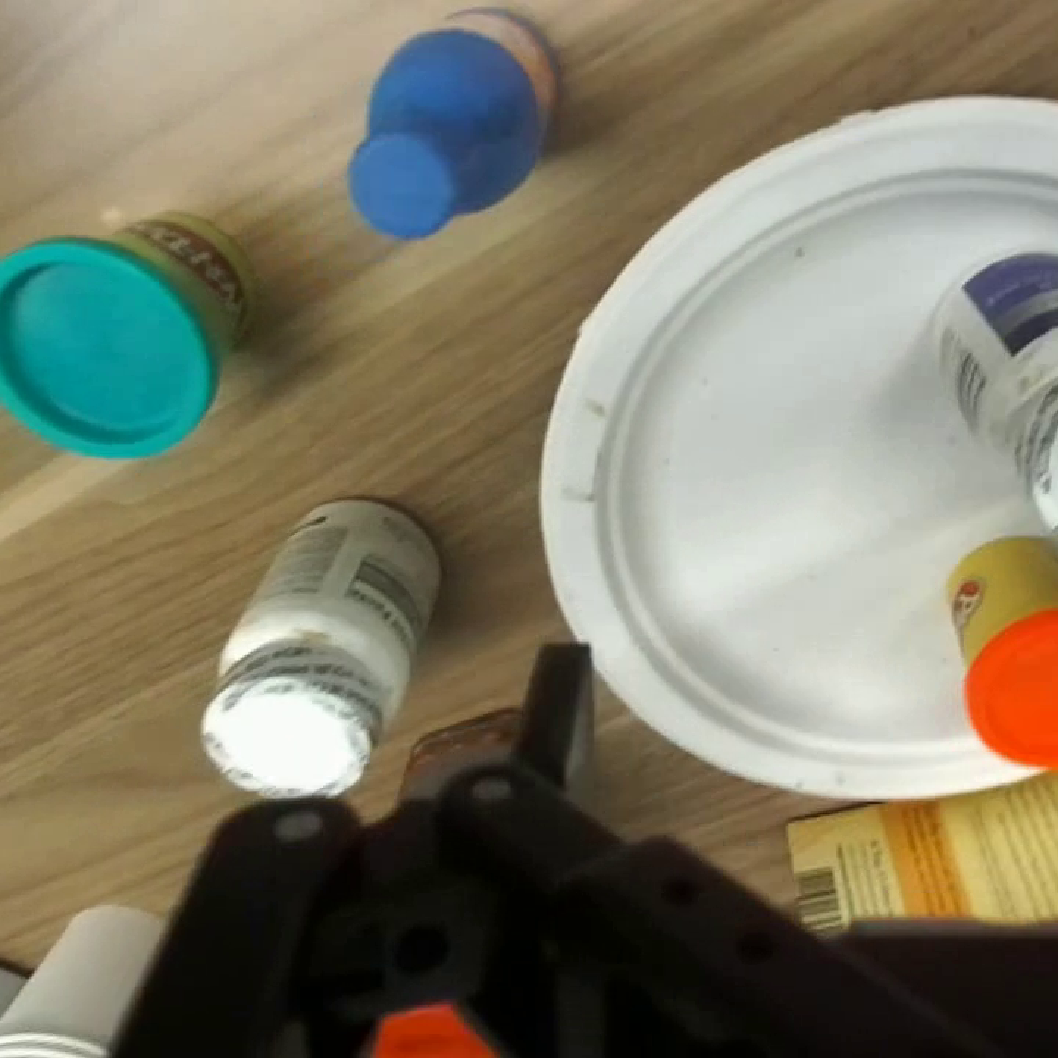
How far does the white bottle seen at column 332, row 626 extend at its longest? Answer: 88 mm.
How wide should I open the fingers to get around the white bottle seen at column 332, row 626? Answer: 43 mm.
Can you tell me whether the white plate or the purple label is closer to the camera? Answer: The purple label.
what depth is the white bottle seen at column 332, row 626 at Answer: 265 mm.
